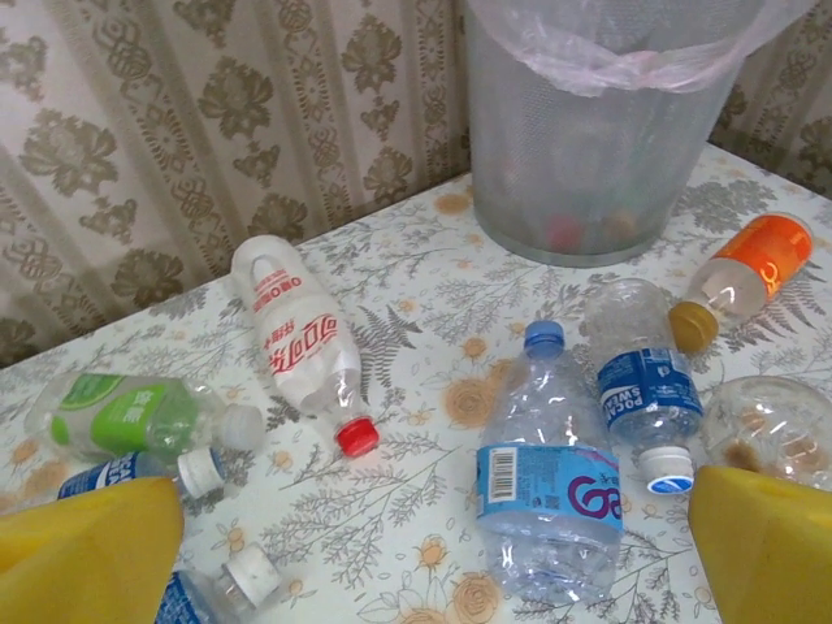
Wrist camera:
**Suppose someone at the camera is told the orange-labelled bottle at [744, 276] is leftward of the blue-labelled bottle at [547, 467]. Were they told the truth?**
no

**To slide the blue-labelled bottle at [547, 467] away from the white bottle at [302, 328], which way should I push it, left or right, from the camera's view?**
right

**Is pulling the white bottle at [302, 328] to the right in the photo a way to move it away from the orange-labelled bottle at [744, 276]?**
no

